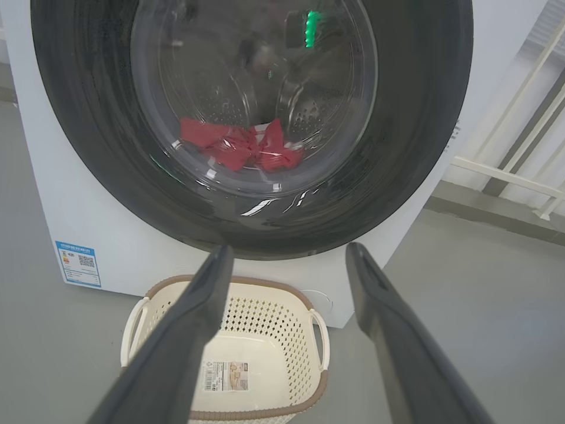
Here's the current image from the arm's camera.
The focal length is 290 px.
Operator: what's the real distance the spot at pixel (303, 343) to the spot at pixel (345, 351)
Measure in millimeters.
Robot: 169
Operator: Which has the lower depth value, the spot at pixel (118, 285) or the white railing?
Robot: spot at pixel (118, 285)
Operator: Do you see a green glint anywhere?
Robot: Yes
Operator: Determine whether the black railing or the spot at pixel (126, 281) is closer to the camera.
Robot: Not visible
